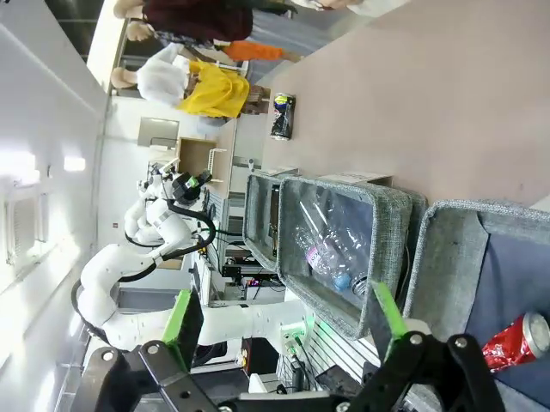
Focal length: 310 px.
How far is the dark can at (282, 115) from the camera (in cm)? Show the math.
Actual size ≈ 13.0 cm
Opposite edges: (280, 138), (285, 93)
Size in the image = sqrt((285 - 280)^2 + (138 - 93)^2) = 45 px
Depth = focal length * actual size / size in the image = 310 * 13.0 / 45 = 89.6 cm
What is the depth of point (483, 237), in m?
0.302
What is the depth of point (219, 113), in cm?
241.2
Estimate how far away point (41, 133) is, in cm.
246.6
